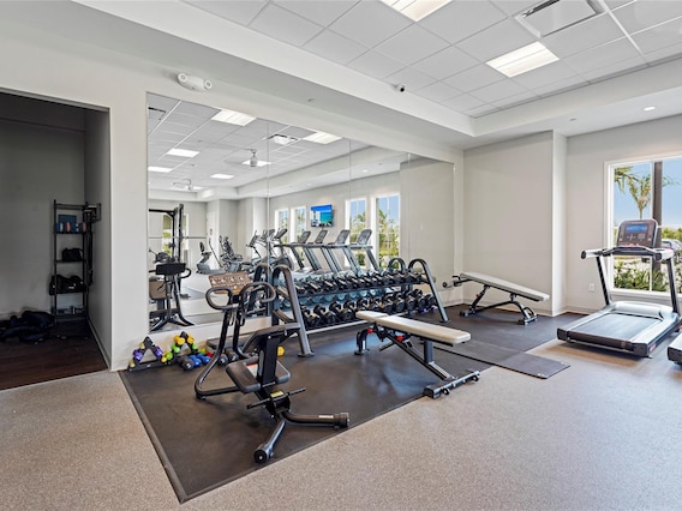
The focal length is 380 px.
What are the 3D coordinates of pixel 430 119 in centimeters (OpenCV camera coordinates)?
(138, -210, 587)

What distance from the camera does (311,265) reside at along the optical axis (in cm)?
644

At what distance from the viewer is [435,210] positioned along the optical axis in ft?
24.9

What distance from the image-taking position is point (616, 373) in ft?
11.7

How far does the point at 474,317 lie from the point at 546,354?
1.98m

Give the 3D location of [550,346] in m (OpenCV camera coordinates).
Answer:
(2.48, 1.07, 4.48)

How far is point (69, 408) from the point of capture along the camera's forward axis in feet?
9.48

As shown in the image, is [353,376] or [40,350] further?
[40,350]

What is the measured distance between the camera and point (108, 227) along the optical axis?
12.6ft

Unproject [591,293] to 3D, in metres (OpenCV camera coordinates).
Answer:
(4.14, 0.62, 6.25)

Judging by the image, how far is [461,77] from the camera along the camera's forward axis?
4.98 metres

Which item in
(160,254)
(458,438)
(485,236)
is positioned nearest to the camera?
(458,438)

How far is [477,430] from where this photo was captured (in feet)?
8.23

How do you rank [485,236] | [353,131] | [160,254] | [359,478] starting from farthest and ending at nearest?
[485,236], [353,131], [160,254], [359,478]

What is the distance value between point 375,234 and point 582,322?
3663 millimetres

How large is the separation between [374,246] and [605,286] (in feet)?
12.0

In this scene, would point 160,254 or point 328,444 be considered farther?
point 160,254

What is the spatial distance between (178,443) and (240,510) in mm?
820

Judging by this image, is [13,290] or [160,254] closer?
[160,254]

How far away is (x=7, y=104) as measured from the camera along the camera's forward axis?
5698 mm

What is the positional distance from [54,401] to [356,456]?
2457 millimetres

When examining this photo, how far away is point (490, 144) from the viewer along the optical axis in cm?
708

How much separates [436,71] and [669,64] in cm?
276
